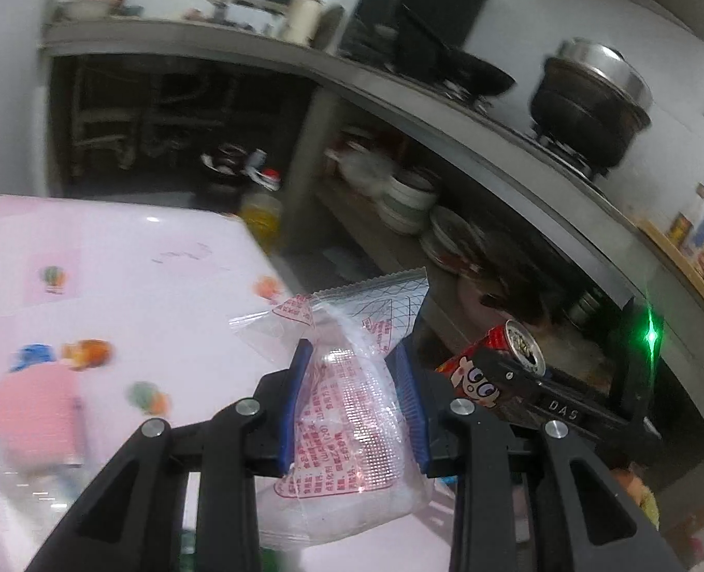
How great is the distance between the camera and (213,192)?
1093 millimetres

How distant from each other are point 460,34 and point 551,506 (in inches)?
56.42

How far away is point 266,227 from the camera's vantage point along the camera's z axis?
1.12 metres

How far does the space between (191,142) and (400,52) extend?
37.97 inches

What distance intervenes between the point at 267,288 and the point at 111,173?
1.40 metres

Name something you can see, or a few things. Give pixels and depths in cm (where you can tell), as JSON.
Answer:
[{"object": "crumpled clear plastic bag", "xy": [348, 406]}, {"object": "pink counter", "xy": [111, 251], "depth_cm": 34.0}, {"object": "orange scrap", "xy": [90, 349], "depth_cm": 22.9}, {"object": "blue wrapper", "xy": [33, 355]}]

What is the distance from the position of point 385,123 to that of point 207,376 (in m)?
1.04

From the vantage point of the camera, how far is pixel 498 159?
479 millimetres

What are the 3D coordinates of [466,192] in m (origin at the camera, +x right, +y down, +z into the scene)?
(0.428, -0.345, 1.099)

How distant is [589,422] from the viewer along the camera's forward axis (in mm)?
153

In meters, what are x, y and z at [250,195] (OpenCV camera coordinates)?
(-0.357, -0.318, 1.051)

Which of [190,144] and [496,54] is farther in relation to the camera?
[190,144]

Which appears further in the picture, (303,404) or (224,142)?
(224,142)

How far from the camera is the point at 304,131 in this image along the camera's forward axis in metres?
1.02

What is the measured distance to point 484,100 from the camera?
1.977ft

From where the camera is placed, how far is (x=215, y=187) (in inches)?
42.81

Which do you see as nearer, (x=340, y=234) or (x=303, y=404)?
(x=303, y=404)

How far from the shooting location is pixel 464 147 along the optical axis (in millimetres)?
531
